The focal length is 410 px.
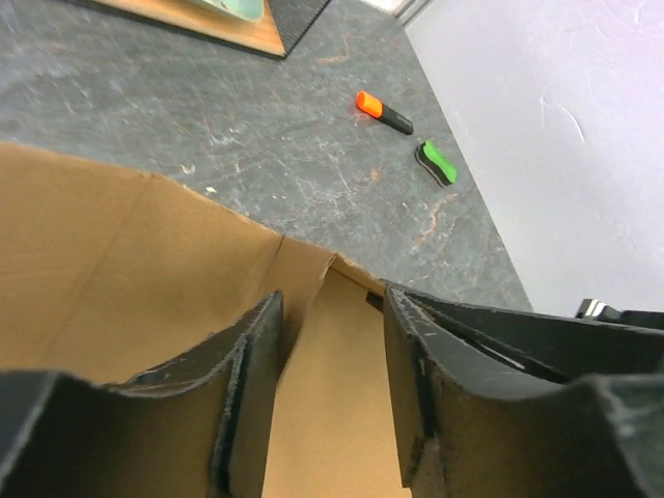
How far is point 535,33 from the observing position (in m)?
0.640

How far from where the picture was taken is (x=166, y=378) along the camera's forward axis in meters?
0.074

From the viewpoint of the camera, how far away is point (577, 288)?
0.645 metres

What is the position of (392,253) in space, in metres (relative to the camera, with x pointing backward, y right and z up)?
(-0.470, 0.063, -0.004)

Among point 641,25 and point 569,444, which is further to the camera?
point 641,25

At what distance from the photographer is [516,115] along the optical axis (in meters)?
0.675

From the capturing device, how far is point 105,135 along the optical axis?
11.82 inches

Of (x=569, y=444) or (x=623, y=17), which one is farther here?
(x=623, y=17)

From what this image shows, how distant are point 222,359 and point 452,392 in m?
0.047

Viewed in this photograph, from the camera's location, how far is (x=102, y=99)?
12.18 inches

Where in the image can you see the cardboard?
(125, 259)

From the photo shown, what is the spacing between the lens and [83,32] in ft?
1.051

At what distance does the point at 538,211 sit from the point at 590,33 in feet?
0.879

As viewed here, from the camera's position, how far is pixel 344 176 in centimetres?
46.7

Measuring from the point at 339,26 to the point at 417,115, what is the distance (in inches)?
7.00

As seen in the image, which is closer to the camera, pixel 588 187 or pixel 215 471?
pixel 215 471

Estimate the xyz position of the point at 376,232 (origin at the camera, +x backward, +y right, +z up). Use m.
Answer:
(-0.464, 0.043, 0.020)

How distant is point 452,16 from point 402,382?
0.790 metres
